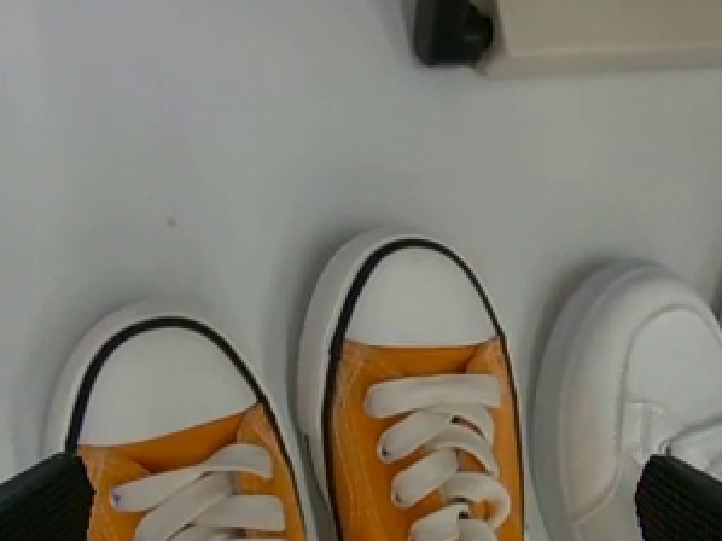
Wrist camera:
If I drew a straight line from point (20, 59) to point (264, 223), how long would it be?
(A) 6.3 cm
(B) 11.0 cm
B
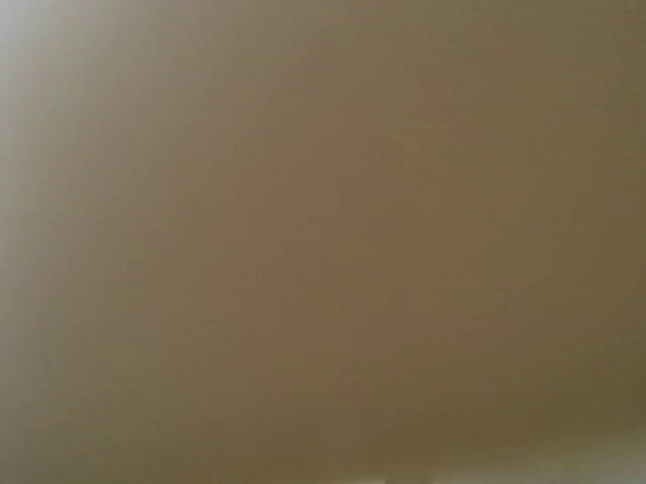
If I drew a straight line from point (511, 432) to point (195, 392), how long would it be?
1.8 cm
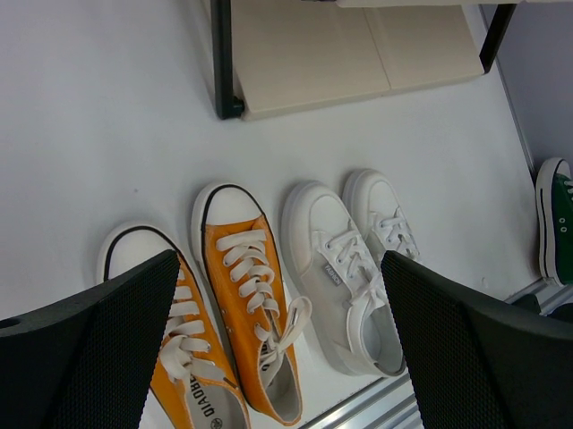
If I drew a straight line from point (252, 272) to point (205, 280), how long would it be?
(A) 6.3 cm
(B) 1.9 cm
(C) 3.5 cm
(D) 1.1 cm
A
